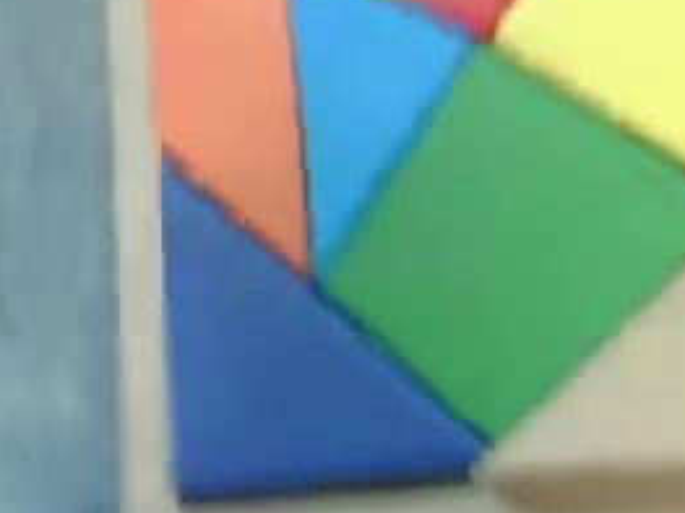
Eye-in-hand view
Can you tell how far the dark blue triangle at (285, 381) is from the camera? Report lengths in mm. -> 146
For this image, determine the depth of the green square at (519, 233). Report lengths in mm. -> 132
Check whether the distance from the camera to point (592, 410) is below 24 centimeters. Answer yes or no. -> yes
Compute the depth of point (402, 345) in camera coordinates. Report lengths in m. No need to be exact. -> 0.14
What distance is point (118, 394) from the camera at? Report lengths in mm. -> 174
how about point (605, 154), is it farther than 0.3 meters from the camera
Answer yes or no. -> no
